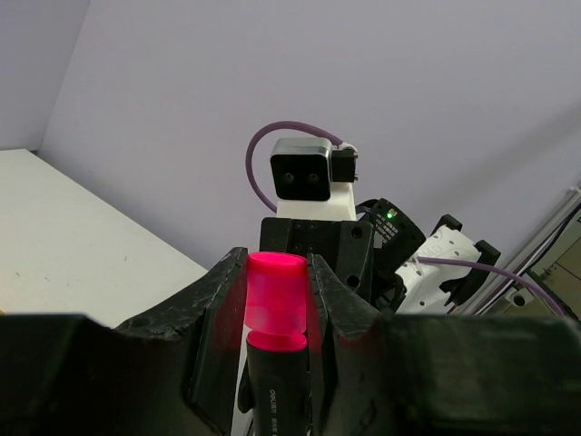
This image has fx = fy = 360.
- For this image, determine the depth of the spot at pixel (528, 169). (Unit: millimetres) Roughly is fine. Number only.
= 654
- How far into the scene is the spot at pixel (299, 86), counting from the camera in millimetres? Roughly is fine. Number only.
= 692
- Is the spot at pixel (406, 70) less than 430 millimeters out from the lens? Yes or no?
= no
- Guess how far the spot at pixel (143, 117) is from the lens. (Unit: millimetres) Roughly is fine. Number only.
= 765
- Of the spot at pixel (416, 116) and the spot at pixel (231, 371), is the latter farther from the camera? Yes or no?
= no
- What's the range from the camera to the spot at pixel (211, 405) in millimetres? Roughly is fine. Number only.
= 78
- Estimate, in the real 3D scene, the distance from the spot at pixel (406, 70) to the spot at pixel (299, 86). (Unit: millimetres) Roughly is fine. Number only.
= 201
